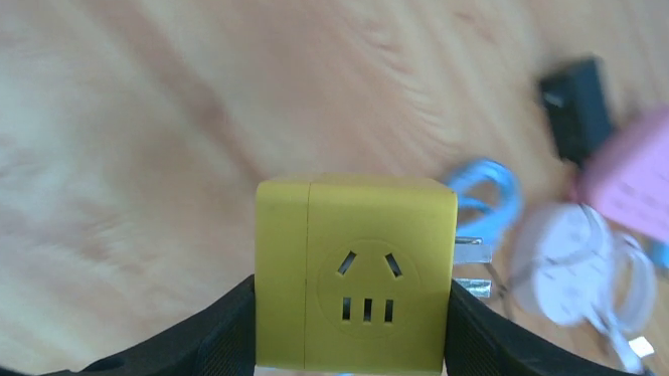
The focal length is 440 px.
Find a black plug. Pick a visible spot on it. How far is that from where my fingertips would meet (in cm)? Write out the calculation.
Where the fingertips would meet: pixel (352, 278), depth ≈ 14.9 cm
Black plug: pixel (570, 86), depth ≈ 32.8 cm
Ahead = object depth − fingertip depth = 32.8 − 14.9 = 17.9 cm
Right of the fingertips ≈ 16.5 cm
Down from the fingertips ≈ -12.3 cm
Total distance = √(ahead² + right² + down²) = √(17.9² + 16.5² + (-12.3)²) = 27.3 cm
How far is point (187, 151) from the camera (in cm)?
22.5
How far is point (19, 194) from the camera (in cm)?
19.3
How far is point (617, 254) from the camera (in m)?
0.423
